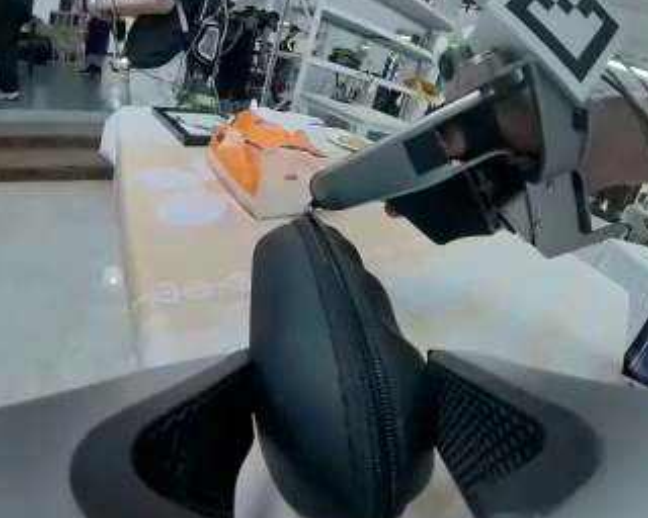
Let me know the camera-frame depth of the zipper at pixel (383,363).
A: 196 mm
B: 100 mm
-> B
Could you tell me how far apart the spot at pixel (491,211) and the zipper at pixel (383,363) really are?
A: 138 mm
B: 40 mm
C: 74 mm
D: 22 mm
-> A
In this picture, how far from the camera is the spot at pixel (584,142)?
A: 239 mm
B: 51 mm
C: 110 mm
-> C
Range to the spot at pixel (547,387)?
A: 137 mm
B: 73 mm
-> B
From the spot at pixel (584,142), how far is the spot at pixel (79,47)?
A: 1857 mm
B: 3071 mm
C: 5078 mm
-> C
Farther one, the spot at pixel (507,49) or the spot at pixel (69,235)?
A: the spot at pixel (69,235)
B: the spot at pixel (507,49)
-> A
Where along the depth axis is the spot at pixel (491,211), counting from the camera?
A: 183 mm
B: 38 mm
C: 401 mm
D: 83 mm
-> A
